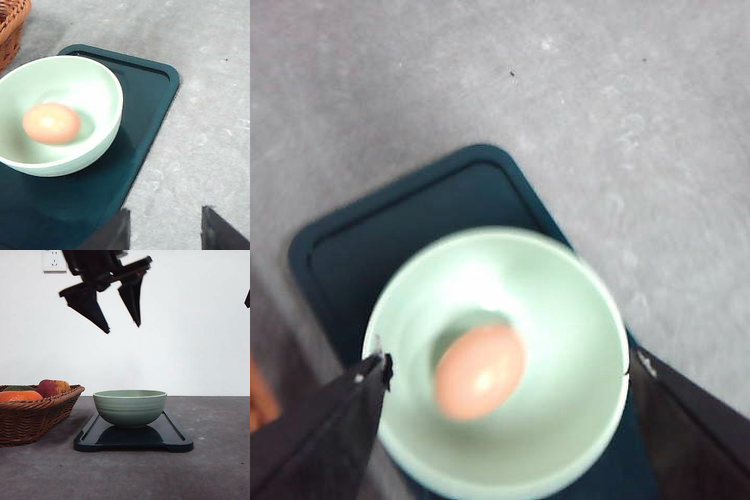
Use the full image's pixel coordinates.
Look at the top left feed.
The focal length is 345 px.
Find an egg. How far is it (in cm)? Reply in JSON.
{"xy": [51, 123], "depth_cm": 33.3}
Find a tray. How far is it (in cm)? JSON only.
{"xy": [142, 118], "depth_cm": 38.5}
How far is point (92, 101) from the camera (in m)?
0.37
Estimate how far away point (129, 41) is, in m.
0.47
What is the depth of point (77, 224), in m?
0.32
